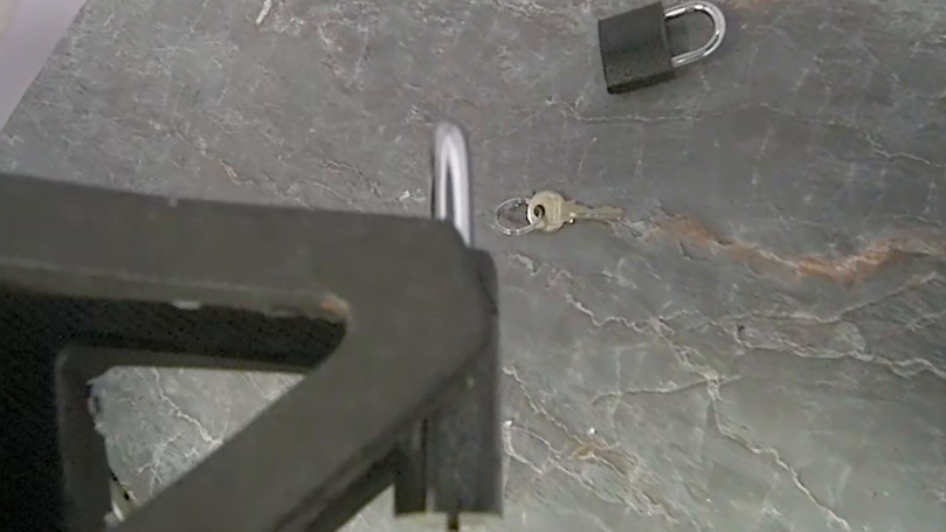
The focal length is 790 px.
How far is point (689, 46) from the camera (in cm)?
33.0
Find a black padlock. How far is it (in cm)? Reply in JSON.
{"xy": [634, 33], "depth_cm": 33.2}
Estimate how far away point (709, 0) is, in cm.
33.4
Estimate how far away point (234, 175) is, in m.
0.430
